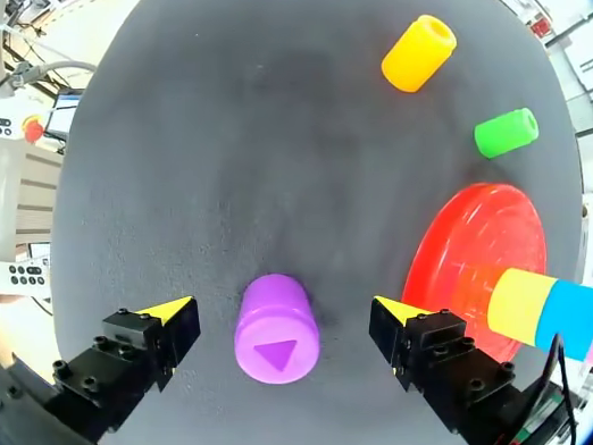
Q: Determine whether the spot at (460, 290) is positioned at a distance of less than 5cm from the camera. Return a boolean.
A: false
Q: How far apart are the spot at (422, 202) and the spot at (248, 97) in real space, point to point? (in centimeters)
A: The distance is about 12.2cm.
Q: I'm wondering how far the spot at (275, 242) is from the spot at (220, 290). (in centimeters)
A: About 4.0cm, straight-line.
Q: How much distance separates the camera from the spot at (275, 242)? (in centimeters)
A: Estimated at 12.6cm.
